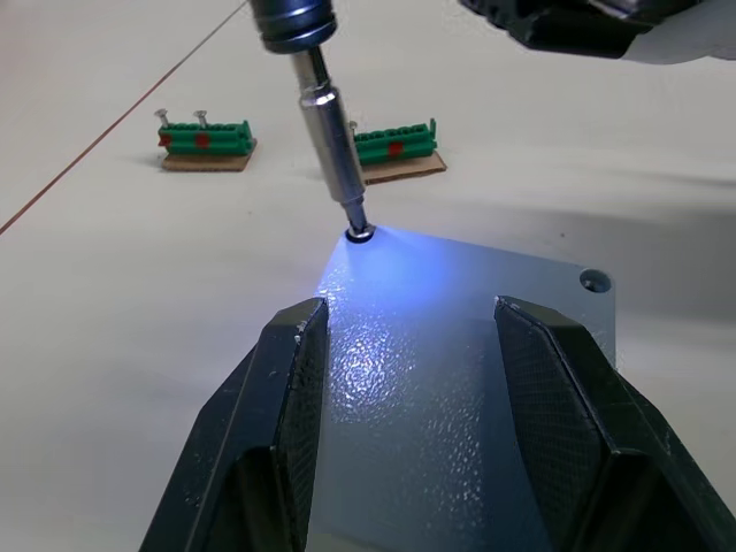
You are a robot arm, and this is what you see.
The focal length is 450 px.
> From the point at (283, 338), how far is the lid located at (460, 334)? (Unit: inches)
Roughly 1.6 inches.
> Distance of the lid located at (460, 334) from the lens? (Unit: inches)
Looks like 3.9 inches.
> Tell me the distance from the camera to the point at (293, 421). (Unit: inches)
Roughly 2.6 inches from the viewpoint.
